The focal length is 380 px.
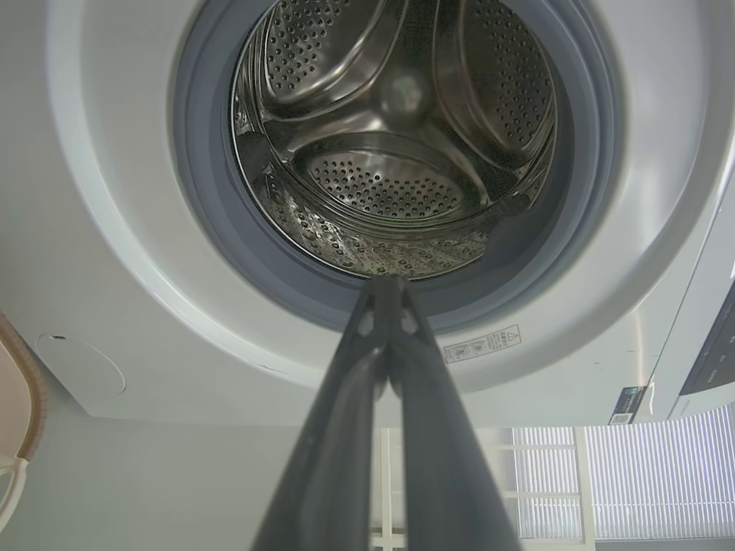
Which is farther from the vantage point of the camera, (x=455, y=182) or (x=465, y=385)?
(x=455, y=182)

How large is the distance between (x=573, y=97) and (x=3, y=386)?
53.4cm

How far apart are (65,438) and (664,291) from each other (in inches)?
29.09

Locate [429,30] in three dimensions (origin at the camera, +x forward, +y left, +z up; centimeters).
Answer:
(54.6, -9.3, 36.9)

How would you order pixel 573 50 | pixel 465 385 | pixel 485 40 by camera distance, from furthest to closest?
pixel 485 40 → pixel 465 385 → pixel 573 50

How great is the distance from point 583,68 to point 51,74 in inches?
14.58

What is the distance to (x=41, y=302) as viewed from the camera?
1.347 feet

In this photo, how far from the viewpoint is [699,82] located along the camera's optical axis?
0.732ft

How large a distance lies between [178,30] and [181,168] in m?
0.103

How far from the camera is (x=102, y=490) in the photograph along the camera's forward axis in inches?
23.00

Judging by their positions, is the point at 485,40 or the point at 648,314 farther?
the point at 485,40

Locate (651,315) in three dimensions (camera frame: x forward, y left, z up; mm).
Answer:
(318, -254, -37)

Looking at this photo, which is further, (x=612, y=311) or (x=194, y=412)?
(x=194, y=412)

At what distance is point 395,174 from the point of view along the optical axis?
69.6cm

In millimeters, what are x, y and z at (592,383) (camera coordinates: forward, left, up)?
(373, -231, -112)

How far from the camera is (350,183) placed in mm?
718

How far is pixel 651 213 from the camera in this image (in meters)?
0.280

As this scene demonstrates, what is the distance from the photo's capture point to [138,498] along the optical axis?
65.1 cm

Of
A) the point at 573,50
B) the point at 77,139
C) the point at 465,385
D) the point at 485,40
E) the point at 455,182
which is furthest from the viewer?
the point at 455,182

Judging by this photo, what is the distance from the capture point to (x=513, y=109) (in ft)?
1.914

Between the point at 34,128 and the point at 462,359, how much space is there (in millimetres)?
428

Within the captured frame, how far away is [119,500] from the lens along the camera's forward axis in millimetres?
611

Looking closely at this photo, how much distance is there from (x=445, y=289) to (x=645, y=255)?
0.602ft
